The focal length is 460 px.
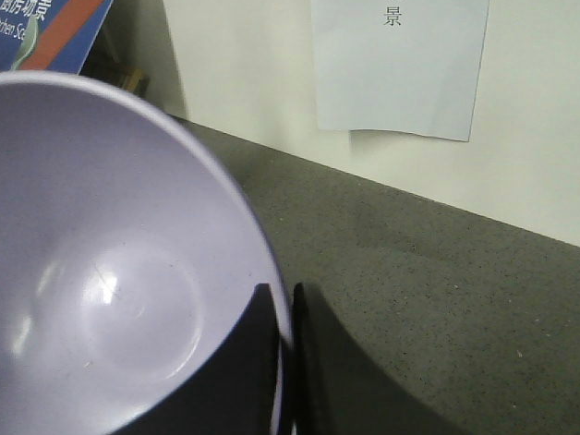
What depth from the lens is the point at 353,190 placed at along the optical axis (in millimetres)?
726

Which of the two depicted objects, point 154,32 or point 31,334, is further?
point 154,32

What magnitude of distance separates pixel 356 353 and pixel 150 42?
958 millimetres

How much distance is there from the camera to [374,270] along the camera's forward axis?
1.933 ft

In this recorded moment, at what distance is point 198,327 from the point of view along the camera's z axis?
0.158m

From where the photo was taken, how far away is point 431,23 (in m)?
0.509

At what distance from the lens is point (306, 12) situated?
632 mm

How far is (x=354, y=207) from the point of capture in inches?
27.27

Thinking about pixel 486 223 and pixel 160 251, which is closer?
pixel 160 251

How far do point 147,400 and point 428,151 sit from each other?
55.6 cm

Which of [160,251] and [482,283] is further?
[482,283]

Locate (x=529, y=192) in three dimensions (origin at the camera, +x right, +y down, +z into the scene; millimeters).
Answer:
(298, -31, 573)

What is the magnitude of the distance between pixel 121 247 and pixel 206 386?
0.100 meters

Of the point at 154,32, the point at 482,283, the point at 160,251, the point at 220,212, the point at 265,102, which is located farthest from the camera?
the point at 154,32

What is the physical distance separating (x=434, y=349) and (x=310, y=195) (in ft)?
1.050

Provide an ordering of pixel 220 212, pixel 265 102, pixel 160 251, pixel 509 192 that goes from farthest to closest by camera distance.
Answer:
pixel 265 102 → pixel 509 192 → pixel 160 251 → pixel 220 212

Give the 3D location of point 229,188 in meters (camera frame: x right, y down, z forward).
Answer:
(-0.015, -0.007, 0.115)

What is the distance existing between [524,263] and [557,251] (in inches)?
1.85

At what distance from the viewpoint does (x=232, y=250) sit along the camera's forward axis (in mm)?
142

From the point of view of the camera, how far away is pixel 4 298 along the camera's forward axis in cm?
15.6

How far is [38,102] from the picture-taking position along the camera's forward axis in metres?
0.116

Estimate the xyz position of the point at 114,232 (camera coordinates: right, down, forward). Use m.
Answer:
(-0.060, 0.005, 0.158)
